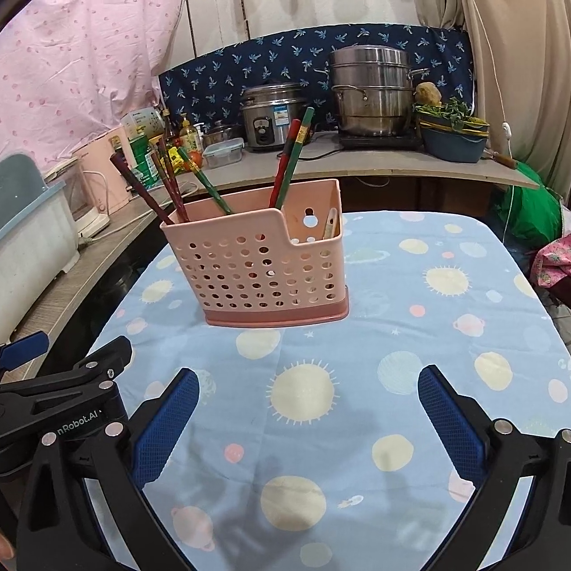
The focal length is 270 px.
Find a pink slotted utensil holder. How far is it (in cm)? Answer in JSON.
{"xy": [257, 266], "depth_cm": 26.7}
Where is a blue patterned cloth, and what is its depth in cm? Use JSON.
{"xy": [206, 88], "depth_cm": 92.4}
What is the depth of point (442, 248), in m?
0.39
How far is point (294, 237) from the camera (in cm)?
31.0
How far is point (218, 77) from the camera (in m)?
0.89
